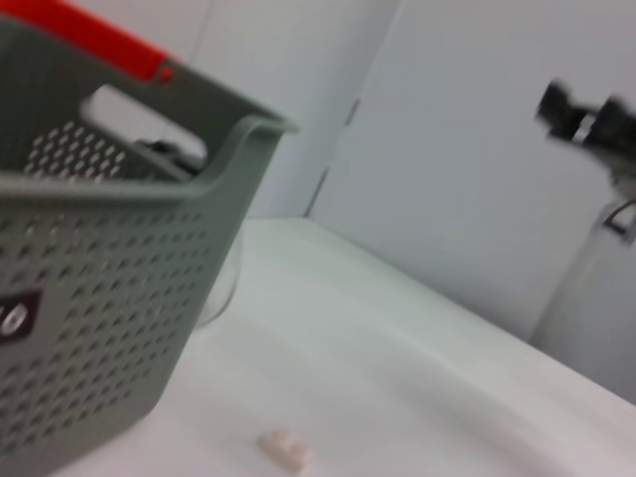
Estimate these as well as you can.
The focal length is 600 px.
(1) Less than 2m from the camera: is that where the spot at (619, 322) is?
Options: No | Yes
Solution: Yes
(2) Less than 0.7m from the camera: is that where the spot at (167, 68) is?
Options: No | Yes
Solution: Yes
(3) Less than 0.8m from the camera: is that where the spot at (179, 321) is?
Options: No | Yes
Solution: Yes
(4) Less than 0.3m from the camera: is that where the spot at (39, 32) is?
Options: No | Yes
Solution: No
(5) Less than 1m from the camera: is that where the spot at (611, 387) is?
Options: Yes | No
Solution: Yes
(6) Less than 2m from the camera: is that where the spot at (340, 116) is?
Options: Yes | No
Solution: Yes
